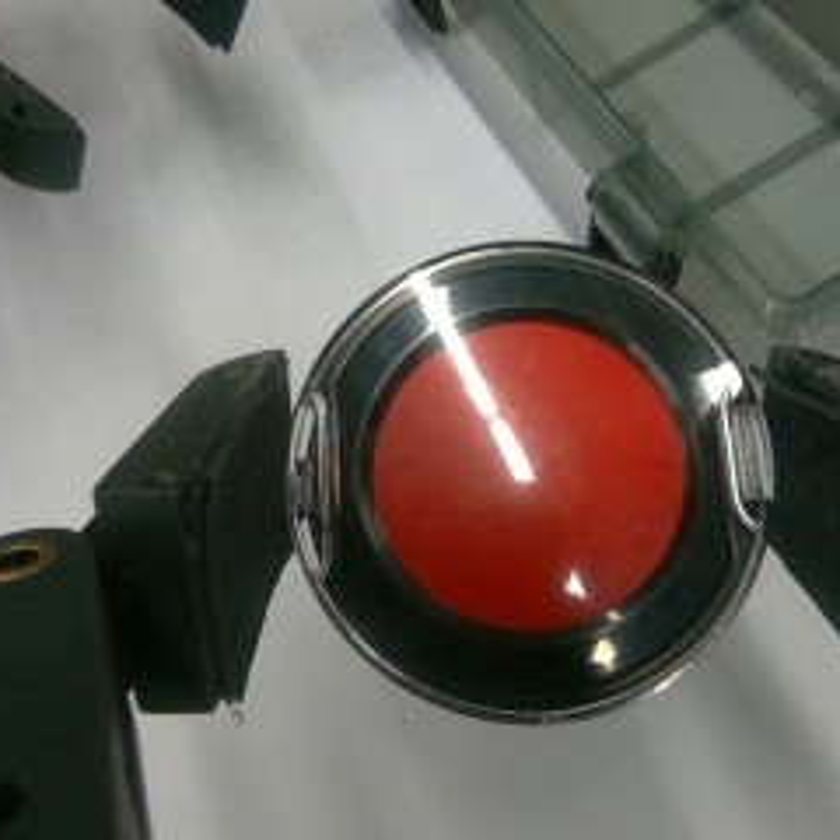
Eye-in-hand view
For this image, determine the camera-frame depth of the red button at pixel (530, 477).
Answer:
85 millimeters
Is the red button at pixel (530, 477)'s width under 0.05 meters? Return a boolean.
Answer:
true
